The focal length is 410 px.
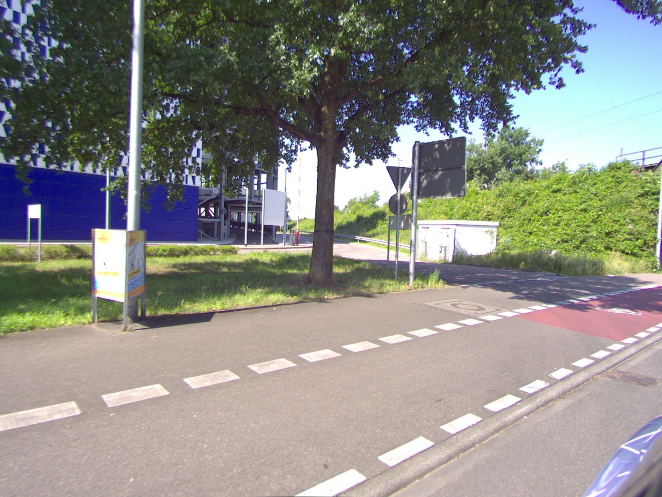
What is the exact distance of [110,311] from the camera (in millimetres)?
6174

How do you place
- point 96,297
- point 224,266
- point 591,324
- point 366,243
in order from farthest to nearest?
point 366,243
point 224,266
point 591,324
point 96,297

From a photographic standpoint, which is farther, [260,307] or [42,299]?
[42,299]

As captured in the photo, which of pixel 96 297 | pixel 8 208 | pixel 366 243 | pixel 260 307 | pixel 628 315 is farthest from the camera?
pixel 366 243

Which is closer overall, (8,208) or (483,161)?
(8,208)

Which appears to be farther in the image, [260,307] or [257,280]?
[257,280]

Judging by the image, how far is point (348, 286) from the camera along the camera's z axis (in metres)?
10.6

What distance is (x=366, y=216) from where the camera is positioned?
233 feet

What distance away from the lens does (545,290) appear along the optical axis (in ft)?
38.9

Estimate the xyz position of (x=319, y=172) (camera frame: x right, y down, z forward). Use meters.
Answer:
(-0.34, -2.00, 11.26)

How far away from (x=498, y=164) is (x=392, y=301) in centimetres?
6949

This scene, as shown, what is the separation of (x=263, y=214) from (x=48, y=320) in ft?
79.8

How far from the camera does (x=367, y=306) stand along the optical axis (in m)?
7.83

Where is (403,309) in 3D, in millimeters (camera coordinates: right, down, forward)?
(1337, 1097, 7780)

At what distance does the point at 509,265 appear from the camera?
67.1 ft

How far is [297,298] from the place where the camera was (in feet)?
27.1

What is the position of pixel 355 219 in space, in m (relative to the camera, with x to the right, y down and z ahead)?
(4.52, -5.27, 77.73)

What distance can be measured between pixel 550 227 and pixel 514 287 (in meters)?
17.5

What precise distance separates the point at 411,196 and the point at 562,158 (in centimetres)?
5369

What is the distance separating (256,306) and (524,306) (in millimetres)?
5720

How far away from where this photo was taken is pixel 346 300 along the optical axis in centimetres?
826

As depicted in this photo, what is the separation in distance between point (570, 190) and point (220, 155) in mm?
26044

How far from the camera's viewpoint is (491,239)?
88.3ft
